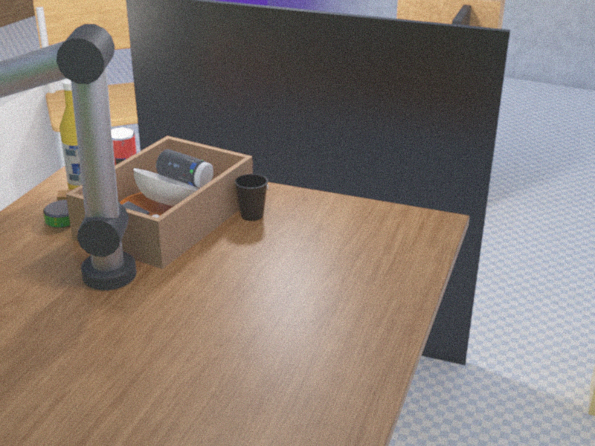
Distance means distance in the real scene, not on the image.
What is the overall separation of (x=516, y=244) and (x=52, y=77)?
88.05 inches

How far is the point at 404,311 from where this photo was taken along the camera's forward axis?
1666mm

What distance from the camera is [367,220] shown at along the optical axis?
1997mm

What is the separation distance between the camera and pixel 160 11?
2.41 meters

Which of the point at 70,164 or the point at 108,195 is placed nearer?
the point at 108,195

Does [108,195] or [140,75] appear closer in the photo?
[108,195]

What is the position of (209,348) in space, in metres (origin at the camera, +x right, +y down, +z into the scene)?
(-0.167, 0.239, 1.555)

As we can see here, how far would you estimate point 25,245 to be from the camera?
188.4 centimetres

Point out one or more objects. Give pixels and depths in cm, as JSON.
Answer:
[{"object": "bowl", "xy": [162, 188], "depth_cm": 186.1}, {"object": "can", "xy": [56, 214], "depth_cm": 194.2}]

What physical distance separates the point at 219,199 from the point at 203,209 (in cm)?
6.8

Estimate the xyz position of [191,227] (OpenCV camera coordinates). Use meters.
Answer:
(-0.241, 0.009, 1.862)

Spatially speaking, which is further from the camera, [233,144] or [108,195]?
[233,144]

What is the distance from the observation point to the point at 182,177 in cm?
195.0

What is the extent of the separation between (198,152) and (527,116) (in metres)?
2.87

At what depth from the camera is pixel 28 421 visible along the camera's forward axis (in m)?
1.38

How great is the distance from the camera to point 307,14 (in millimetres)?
2259

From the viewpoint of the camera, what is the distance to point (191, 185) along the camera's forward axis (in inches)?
77.18

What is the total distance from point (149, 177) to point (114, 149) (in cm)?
35.2
